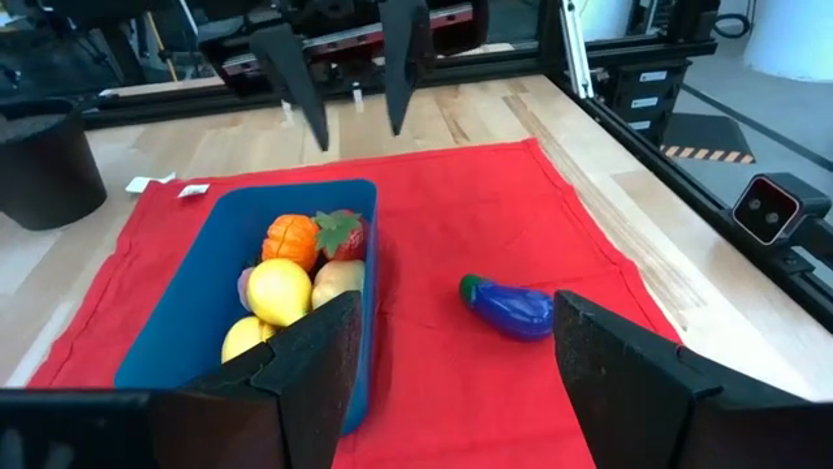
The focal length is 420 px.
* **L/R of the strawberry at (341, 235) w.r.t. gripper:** left
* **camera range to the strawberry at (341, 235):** 30 cm
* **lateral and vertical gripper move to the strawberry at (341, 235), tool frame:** 7 cm left, 4 cm down
